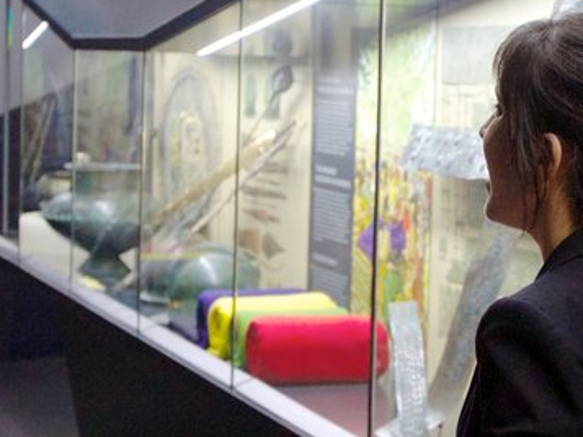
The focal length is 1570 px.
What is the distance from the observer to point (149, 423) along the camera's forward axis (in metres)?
4.61

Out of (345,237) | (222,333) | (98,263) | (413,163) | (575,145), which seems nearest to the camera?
(575,145)

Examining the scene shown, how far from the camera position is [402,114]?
284 cm

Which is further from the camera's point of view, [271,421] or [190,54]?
[190,54]

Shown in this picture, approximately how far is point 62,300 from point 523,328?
4398 mm

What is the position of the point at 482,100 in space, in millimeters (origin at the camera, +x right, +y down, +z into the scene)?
(312, -192, 2593)

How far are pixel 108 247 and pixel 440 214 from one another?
264cm

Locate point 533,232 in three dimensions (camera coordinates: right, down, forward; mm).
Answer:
(245, 15, 1605)

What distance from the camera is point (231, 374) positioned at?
3.85m

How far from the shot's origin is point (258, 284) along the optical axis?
385 cm

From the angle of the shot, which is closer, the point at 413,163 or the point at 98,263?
the point at 413,163

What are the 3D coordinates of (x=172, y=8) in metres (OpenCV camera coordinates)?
(-0.54, -0.95, 7.21)

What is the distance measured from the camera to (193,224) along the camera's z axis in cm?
430

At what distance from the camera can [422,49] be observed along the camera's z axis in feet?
9.14

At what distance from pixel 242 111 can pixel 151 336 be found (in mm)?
921

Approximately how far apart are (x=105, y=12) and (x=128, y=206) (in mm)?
3191

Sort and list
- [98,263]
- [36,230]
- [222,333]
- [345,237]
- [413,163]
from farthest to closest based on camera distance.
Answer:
1. [36,230]
2. [98,263]
3. [222,333]
4. [345,237]
5. [413,163]

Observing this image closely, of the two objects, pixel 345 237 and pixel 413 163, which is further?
pixel 345 237

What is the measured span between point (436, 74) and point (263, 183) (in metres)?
1.16

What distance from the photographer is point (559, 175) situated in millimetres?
1545

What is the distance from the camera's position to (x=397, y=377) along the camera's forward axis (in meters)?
2.88

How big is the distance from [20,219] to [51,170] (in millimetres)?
737

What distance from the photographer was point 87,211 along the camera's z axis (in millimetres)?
5523
